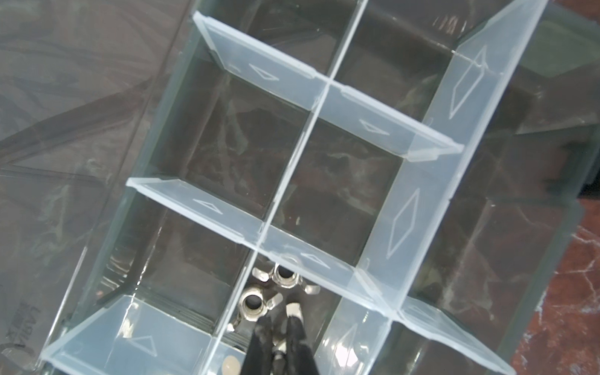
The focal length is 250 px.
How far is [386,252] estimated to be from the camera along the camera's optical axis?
0.460ft

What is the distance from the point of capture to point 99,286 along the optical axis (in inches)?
4.70

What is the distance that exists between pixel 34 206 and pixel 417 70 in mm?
265

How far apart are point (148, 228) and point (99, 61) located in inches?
4.24

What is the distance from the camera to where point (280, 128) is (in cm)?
16.4

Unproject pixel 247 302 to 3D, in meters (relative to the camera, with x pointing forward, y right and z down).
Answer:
(0.165, -0.035, 0.070)

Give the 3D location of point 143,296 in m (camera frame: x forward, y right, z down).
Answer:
(0.156, -0.101, 0.065)

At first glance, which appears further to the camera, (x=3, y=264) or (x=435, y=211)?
(x=3, y=264)

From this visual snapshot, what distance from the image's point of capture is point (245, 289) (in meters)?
0.164

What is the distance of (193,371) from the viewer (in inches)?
4.96

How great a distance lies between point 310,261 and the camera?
0.427 feet

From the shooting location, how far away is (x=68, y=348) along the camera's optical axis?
102 millimetres

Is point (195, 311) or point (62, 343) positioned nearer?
point (62, 343)

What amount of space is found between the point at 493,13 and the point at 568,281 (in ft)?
0.545

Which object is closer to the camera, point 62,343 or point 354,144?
point 62,343

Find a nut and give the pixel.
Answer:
(277, 354)

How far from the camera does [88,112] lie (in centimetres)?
15.4
